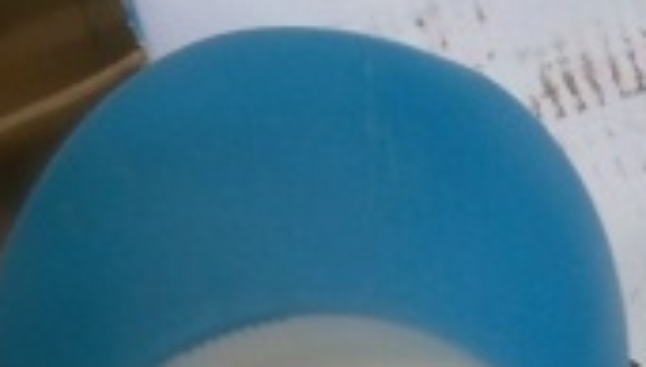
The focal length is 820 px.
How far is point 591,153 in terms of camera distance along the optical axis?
49.0 cm

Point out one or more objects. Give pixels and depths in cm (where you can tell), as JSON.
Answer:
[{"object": "bottle", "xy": [296, 266]}, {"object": "box", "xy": [1, 43], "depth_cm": 44.3}]

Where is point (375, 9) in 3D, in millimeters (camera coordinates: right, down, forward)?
(25, -93, 476)

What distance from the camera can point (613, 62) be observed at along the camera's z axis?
49.3cm

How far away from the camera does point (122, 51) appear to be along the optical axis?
450mm

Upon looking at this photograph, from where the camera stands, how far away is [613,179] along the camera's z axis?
19.37 inches

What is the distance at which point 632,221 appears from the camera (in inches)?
19.42

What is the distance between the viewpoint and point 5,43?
0.443 meters

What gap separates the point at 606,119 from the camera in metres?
0.492

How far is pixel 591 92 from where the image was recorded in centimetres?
49.1
